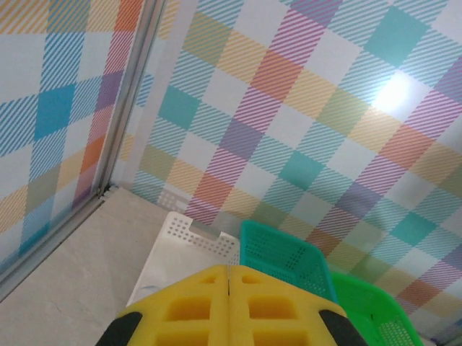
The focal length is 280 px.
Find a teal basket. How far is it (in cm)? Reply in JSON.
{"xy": [270, 250], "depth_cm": 82.2}
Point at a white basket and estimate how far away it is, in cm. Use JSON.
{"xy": [182, 251], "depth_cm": 73.1}
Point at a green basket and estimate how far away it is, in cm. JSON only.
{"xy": [374, 313], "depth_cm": 82.6}
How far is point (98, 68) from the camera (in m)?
0.53
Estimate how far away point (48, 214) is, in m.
0.63
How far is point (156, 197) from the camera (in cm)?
84.3
